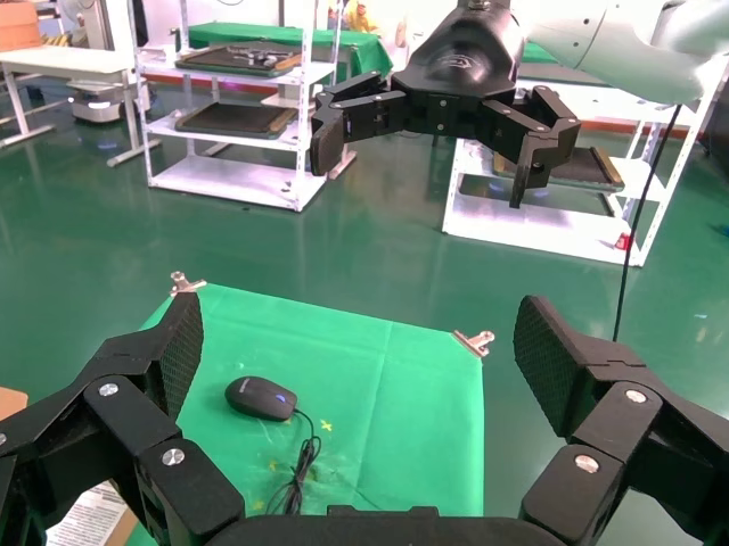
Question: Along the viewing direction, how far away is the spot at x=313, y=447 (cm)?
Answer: 69.2 centimetres.

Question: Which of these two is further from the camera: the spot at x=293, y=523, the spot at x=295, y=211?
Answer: The spot at x=295, y=211.

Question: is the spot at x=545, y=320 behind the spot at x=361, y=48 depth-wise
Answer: No.

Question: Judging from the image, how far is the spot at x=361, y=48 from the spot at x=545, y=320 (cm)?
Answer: 299.7 centimetres.

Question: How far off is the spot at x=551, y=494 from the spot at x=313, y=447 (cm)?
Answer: 65.5 centimetres.

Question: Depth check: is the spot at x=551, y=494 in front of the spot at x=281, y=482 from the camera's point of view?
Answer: Yes.

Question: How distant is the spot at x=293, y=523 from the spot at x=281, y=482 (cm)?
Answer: 62.9 centimetres.

